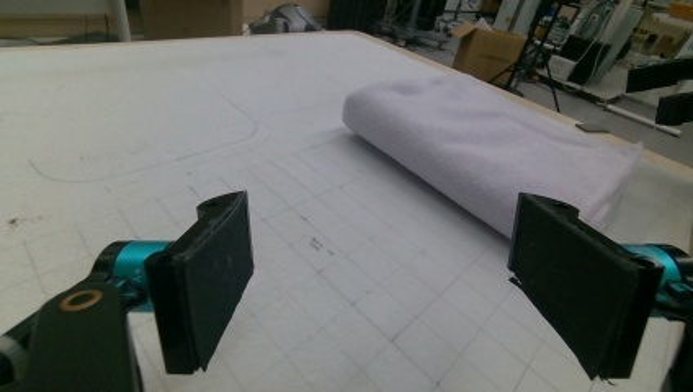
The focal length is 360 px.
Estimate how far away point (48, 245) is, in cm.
16.3
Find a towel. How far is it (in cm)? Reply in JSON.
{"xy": [484, 149], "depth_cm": 24.0}
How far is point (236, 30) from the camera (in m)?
2.187
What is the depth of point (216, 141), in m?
0.259
